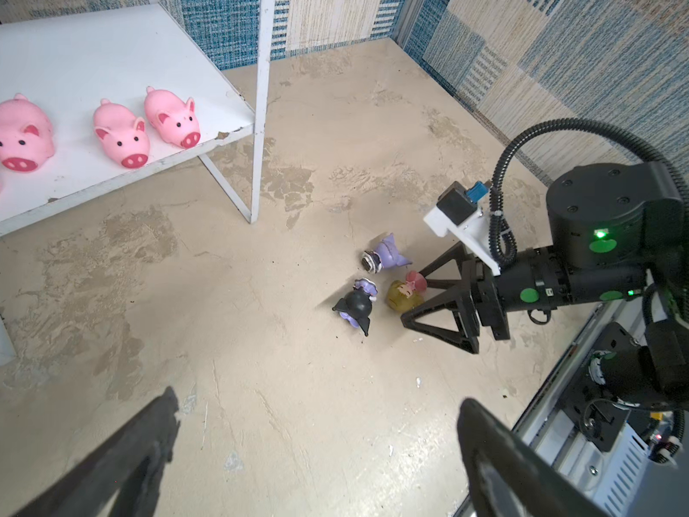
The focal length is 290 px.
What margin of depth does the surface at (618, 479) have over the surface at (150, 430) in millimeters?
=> About 324mm
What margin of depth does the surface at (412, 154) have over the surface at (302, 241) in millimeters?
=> About 157mm
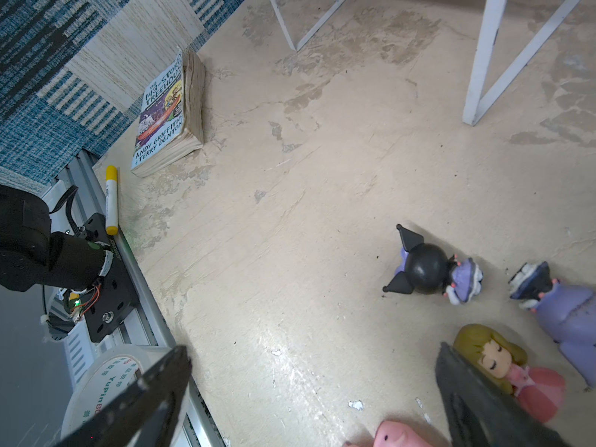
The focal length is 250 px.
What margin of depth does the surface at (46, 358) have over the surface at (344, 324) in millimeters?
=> About 138mm
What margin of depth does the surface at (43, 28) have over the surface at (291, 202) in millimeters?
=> About 150mm
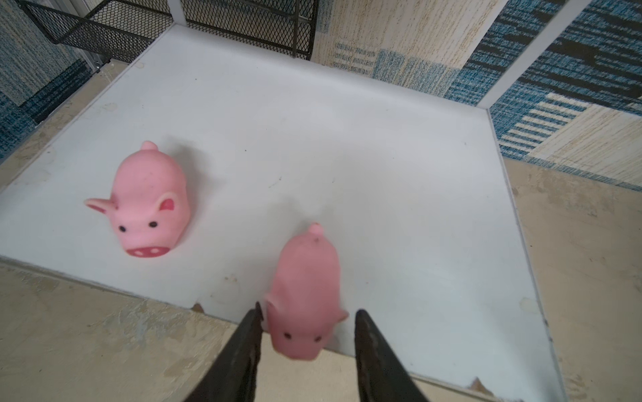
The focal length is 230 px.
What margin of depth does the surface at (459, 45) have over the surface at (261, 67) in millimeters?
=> About 150mm
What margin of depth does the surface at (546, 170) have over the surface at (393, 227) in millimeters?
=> About 302mm
